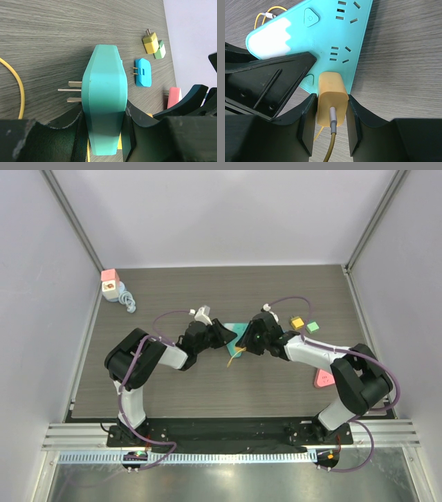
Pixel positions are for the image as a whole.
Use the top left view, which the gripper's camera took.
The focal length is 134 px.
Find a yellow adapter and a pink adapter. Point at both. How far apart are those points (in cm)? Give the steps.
Yellow adapter: at (150, 43), depth ≈ 33.4 cm
Pink adapter: at (174, 95), depth ≈ 40.4 cm
Gap across the image ≈ 17.1 cm
Depth gap = 40.4 − 33.4 = 7.0 cm
Total distance = √(gap across the image² + depth gap²) = √(17.1² + 7.0²) = 18.5 cm
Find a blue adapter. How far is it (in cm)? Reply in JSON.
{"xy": [143, 72], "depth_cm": 29.9}
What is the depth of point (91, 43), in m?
0.203
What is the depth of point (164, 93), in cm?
44.5
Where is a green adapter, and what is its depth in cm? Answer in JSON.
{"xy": [160, 50], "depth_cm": 37.7}
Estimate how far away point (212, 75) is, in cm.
53.2
